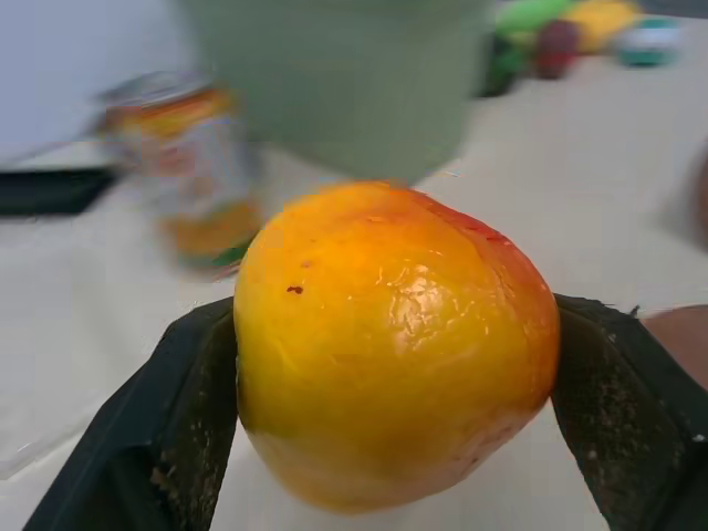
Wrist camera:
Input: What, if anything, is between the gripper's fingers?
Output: A yellow-orange, fruit-like object
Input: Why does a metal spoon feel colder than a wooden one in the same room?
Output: Metal conducts heat away from your hand faster than wood does.
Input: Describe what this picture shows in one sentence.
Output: A dark gripper holds a shiny yellow-orange fruit with a reddish side above a pale surface, with a can and other blurry objects in the background.
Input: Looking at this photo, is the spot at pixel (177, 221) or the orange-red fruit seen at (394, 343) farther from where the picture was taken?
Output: The spot at pixel (177, 221), it's more distant.
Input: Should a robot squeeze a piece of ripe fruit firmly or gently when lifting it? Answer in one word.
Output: Gently
